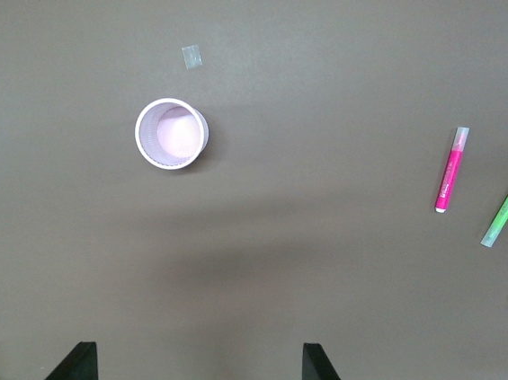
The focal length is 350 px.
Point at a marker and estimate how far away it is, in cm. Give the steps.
Position in the image: (455, 159)
Edge pixels: (439, 212), (463, 128)
Apparent size = √((463 − 439)² + (212 − 128)²) = 87 px
Physical size ≈ 13.1 cm
Distance = focal length × physical size / apparent size = 350 × 13.1 / 87 = 52.7 cm
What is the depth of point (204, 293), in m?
0.606
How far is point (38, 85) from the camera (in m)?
0.534
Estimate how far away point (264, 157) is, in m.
0.544
